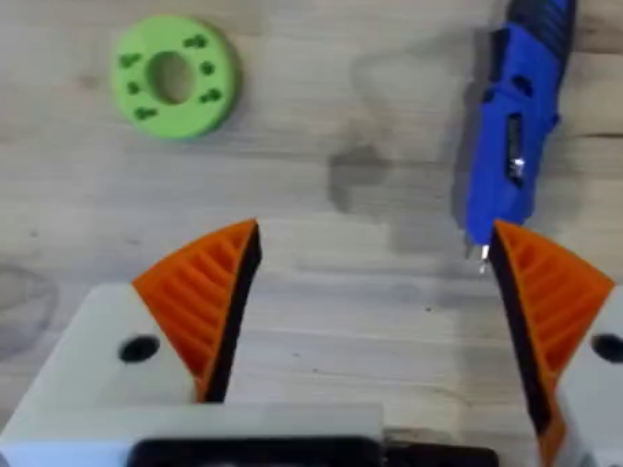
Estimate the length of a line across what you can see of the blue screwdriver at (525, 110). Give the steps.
Real span: about 5.4 cm
Edges: (482, 102), (557, 116)
Span in the image = sqrt((557 - 482)^2 + (116 - 102)^2) = 76 px
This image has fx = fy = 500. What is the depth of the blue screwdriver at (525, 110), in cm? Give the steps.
Depth = focal length * real span / span in the image = 500 * 5.4 / 76 = 35.5 cm
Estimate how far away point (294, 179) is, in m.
0.408
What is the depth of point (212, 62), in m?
0.371
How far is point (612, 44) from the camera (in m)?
0.375
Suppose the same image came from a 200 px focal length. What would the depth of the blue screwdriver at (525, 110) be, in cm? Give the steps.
Depth = focal length * real span / span in the image = 200 * 5.4 / 76 = 14.2 cm
